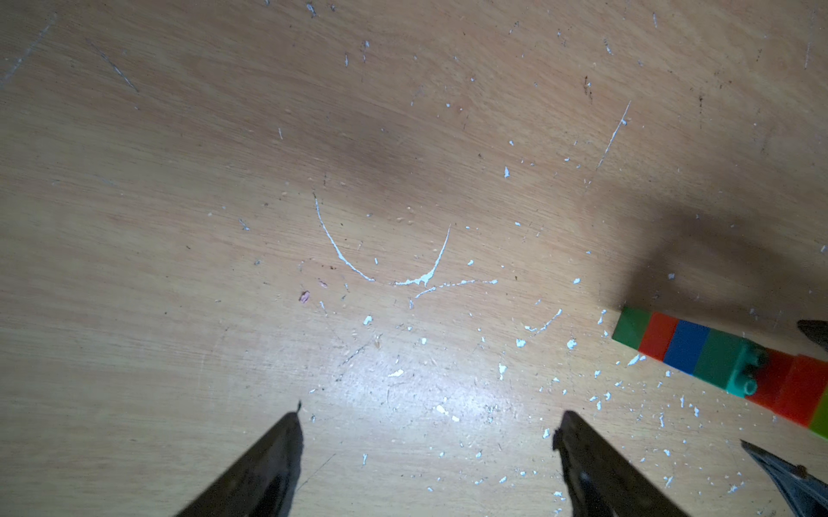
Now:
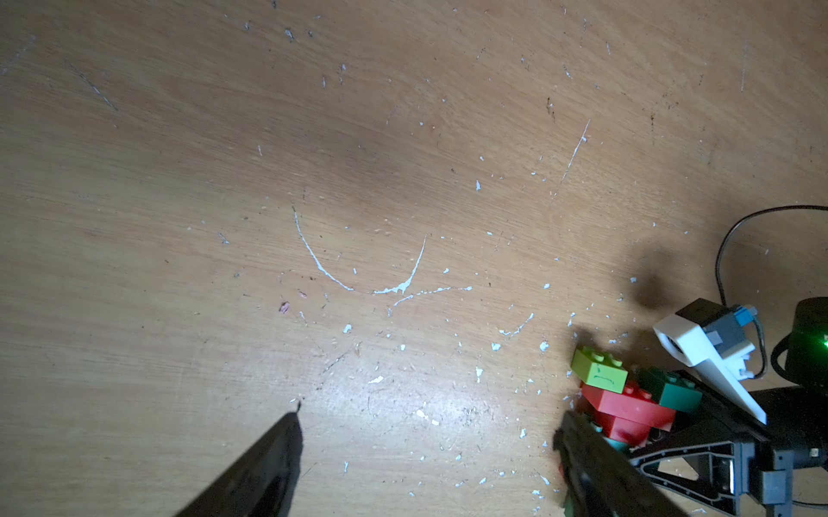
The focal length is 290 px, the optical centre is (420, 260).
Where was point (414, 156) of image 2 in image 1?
[439, 140]
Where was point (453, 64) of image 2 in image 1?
[484, 40]
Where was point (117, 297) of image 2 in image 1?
[140, 283]
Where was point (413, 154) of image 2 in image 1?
[439, 138]
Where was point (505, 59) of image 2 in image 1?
[540, 33]
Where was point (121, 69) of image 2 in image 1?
[141, 48]
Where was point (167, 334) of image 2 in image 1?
[189, 321]
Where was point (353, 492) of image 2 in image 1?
[372, 484]
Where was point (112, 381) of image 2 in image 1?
[137, 366]
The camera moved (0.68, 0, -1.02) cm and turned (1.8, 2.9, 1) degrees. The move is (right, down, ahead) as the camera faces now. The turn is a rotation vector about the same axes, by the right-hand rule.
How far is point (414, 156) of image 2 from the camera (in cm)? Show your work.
In image 1: (439, 140)
Lens distortion: small
Corrected for the turn = (439, 140) rotated by (-1.8, -2.9, -1) degrees = (422, 151)
Disparity in x = 422 - 414 = 8 px, too small to triangulate
Depth ~ 22.6 cm
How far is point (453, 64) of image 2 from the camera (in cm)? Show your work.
In image 1: (484, 40)
Lens distortion: small, but non-square pixels can throw off triangulation
Depth ~ 22.8 cm
